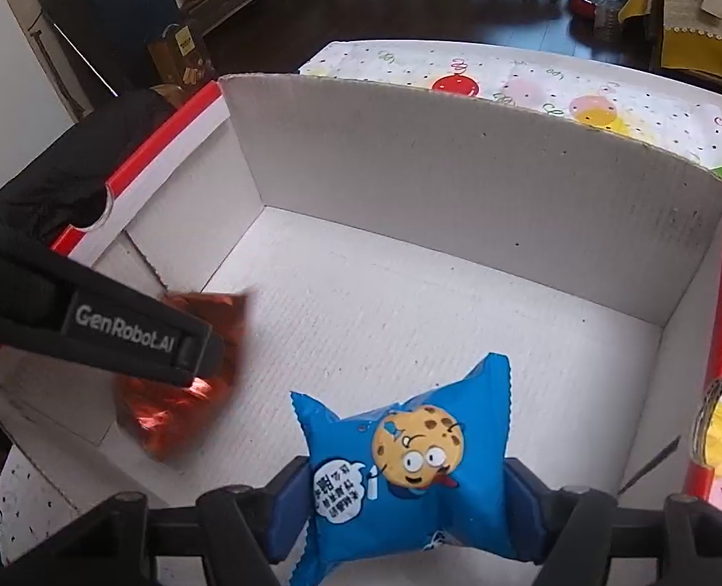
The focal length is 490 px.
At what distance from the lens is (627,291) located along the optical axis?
0.23m

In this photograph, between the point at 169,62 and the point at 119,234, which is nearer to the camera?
the point at 119,234

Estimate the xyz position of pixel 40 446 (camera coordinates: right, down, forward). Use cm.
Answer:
(-12.9, 5.5, 16.0)

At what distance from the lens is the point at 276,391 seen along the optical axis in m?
0.26

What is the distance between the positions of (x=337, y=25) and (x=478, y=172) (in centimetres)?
235.4

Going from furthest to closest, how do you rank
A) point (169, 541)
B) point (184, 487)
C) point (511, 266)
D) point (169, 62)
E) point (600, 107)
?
point (169, 62)
point (600, 107)
point (511, 266)
point (184, 487)
point (169, 541)

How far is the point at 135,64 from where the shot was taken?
1.82m

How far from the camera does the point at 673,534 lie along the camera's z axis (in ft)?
0.21

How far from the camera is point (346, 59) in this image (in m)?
0.47

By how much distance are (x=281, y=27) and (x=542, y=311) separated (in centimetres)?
253.2

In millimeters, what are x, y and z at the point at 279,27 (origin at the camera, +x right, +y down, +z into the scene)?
(-445, -1392, 2303)

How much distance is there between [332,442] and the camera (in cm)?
12.9

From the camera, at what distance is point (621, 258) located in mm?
219

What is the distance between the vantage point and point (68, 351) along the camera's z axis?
87 millimetres

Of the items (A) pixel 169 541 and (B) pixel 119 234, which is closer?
(A) pixel 169 541

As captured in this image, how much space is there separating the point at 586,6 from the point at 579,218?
91.11 inches

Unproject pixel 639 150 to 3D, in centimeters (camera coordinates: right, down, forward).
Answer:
(11.1, -6.2, 17.4)

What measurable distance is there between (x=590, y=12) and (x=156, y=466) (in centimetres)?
245.5

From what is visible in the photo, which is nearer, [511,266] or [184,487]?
[184,487]

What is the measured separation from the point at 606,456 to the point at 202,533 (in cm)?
19.6

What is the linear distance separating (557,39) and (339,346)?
2149 millimetres

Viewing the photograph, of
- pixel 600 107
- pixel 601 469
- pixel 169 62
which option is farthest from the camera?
pixel 169 62

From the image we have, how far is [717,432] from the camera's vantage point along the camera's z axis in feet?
0.64
